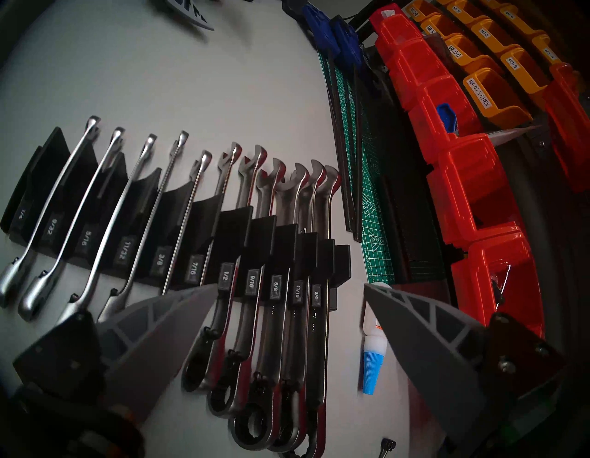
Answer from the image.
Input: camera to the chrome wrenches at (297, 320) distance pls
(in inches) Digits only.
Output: 6.0
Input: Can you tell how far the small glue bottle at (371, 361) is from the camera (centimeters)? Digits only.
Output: 19.6
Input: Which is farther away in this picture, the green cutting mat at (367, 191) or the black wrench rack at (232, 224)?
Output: green cutting mat
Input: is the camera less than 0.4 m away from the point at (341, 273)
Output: Yes
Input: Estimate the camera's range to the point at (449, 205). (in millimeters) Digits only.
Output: 211
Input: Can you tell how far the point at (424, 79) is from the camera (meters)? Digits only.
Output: 0.320
